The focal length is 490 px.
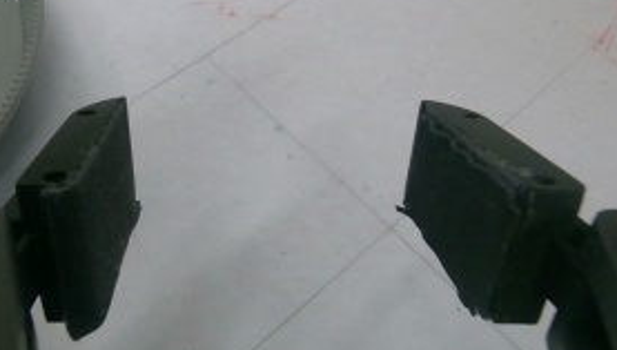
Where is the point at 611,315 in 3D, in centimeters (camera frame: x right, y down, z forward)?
(3.9, 1.8, 6.8)

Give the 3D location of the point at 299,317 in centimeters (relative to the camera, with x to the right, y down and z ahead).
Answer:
(-0.3, 4.0, 13.7)

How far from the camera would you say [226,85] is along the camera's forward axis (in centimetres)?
17.5

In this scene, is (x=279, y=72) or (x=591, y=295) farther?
(x=279, y=72)

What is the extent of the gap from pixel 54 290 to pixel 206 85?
110 mm

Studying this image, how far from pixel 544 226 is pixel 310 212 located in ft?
0.261

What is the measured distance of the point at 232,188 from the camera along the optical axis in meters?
0.155

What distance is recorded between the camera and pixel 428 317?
5.58 inches

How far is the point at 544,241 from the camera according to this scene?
8.5 centimetres

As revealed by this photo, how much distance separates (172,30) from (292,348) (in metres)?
0.128

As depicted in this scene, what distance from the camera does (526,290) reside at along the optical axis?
0.089 m

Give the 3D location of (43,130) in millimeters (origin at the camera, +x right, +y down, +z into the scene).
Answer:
(-92, -16, 157)

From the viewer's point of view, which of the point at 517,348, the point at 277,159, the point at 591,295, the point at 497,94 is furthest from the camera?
the point at 497,94

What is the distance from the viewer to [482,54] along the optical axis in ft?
0.629

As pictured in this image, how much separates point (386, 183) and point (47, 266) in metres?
0.110

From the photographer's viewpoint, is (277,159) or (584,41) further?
(584,41)

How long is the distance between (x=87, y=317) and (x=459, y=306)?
0.104 metres

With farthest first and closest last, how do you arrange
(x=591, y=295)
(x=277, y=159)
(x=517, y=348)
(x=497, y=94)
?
(x=497, y=94) → (x=277, y=159) → (x=517, y=348) → (x=591, y=295)

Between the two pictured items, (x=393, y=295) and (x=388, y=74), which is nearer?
(x=393, y=295)

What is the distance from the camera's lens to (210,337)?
0.432ft

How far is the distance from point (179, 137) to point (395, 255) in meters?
0.080

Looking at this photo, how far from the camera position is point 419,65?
0.615 feet

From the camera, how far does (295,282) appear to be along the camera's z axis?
0.142 meters
